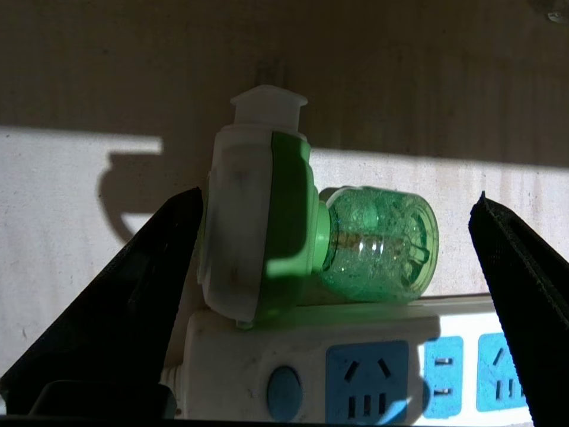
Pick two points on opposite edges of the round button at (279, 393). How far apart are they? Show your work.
Physical span ≈ 1.3 cm
Opposite edges: (266, 393), (302, 393)
Span in pixels = 302 - 266 = 36 px
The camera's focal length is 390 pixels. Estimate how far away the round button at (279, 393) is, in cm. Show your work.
Depth = focal length * physical span / span in pixels = 390 * 1.3 / 36 = 14.1 cm
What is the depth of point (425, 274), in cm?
15.0
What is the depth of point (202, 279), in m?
0.13
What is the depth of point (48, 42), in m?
0.14
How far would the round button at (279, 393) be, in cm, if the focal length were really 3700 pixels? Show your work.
Depth = focal length * physical span / span in pixels = 3700 * 1.3 / 36 = 133.6 cm
